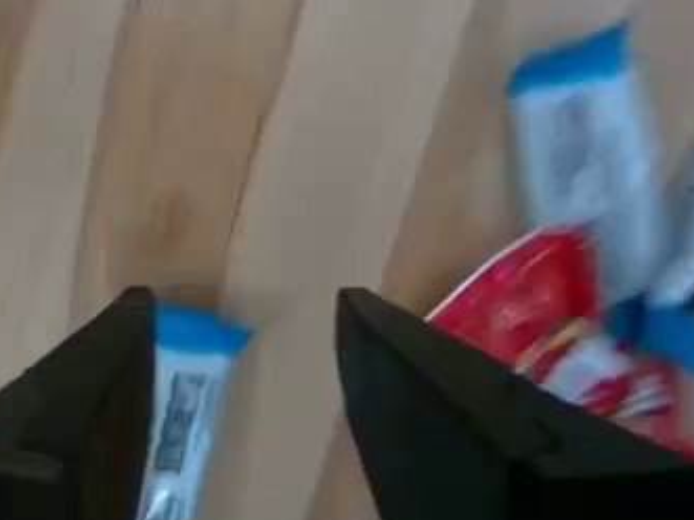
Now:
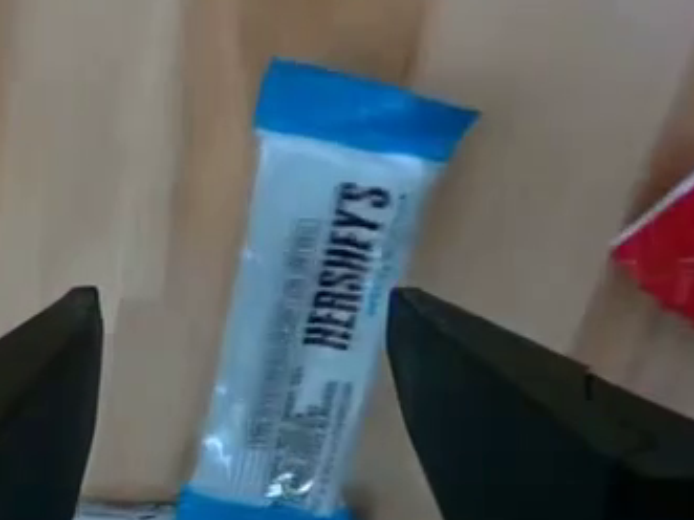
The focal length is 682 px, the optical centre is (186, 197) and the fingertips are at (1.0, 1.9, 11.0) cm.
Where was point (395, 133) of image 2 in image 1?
[206, 344]
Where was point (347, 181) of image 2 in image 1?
[181, 371]
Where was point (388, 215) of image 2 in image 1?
[203, 392]
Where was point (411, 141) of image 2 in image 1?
[217, 349]
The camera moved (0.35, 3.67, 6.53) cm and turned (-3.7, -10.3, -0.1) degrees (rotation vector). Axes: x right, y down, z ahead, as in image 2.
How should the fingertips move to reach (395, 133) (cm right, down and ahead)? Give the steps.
In image 1: (206, 344)
Lens distortion: small
Without the rotation = (206, 344) rotated by (3.7, 10.3, 0.1) degrees = (330, 301)
Disparity in y = 301 - 133 = 168 px
Pixels from centre = 301 - 197 = 104 px
Depth = (focal length * move down - pixels from centre * move ahead) / disparity = (682 * 3.67 - 104 * 6.53) / 168 = (2502.94 - 679.12) / 168 = 1823.82 / 168 = 10.9 cm
Right of the camera = (x - centre x) * depth / focal length = (395 - 186) * 10.9 / 682 = 3.3 cm
Down from the camera = (y - centre y) * depth / focal length = (133 - 197) * 10.9 / 682 = -1.0 cm
From the fingertips = (right, down, depth) - fingertips = (3.3, -1.0, 10.9) - (1.0, 1.9, 11.0) = (2.3, -2.9, -0.1) cm
Is that point where the fingertips would close? no
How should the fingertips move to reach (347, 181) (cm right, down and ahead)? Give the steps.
In image 1: (181, 371)
Lens distortion: small
Without the rotation = (181, 371) rotated by (3.7, 10.3, 0.1) degrees = (304, 327)
Disparity in y = 327 - 181 = 146 px
Pixels from centre = 327 - 197 = 130 px
Depth = (focal length * move down - pixels from centre * move ahead) / disparity = (682 * 3.67 - 130 * 6.53) / 146 = (2502.94 - 848.9) / 146 = 1654.04 / 146 = 11.3 cm
Right of the camera = (x - centre x) * depth / focal length = (347 - 186) * 11.3 / 682 = 2.7 cm
Down from the camera = (y - centre y) * depth / focal length = (181 - 197) * 11.3 / 682 = -0.3 cm
From the fingertips = (right, down, depth) - fingertips = (2.7, -0.3, 11.3) - (1.0, 1.9, 11.0) = (1.7, -2.2, 0.3) cm
Is that point where the fingertips would close? no
